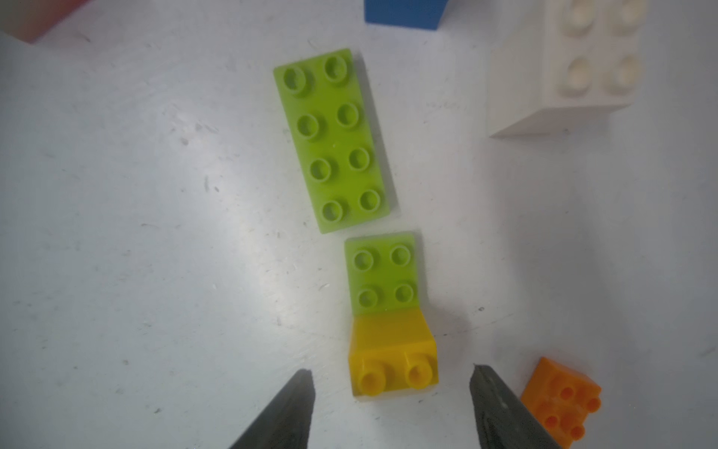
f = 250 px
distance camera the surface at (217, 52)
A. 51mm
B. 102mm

B

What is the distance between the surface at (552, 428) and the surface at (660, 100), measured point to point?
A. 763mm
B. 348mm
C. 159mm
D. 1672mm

C

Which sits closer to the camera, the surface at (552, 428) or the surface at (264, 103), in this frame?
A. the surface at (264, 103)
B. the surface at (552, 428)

A

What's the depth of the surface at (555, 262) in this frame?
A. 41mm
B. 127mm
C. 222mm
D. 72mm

B

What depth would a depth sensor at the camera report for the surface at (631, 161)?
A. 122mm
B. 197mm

A

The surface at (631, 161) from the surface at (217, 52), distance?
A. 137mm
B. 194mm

B

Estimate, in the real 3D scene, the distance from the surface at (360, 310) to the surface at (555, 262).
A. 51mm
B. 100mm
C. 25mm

B

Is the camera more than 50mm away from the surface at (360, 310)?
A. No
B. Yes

B

